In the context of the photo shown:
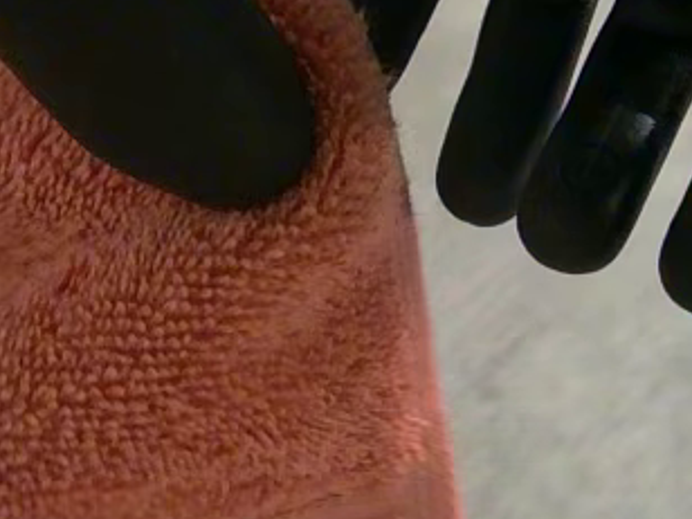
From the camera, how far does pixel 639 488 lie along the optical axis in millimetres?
607

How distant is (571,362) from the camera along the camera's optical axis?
0.636 metres

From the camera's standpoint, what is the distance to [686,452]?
62.3cm

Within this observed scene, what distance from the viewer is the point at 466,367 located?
0.621 meters

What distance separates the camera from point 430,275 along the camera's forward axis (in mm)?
647

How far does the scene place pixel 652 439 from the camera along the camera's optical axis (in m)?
0.623

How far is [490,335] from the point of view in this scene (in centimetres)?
63.4

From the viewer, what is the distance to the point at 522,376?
0.626 m

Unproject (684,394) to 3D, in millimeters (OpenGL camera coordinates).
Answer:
(255, -102, -642)

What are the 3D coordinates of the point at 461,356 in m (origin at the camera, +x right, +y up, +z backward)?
(0.083, -0.069, -0.625)

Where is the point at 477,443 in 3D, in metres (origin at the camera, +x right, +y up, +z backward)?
(0.091, -0.127, -0.601)

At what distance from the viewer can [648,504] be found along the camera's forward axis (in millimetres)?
603
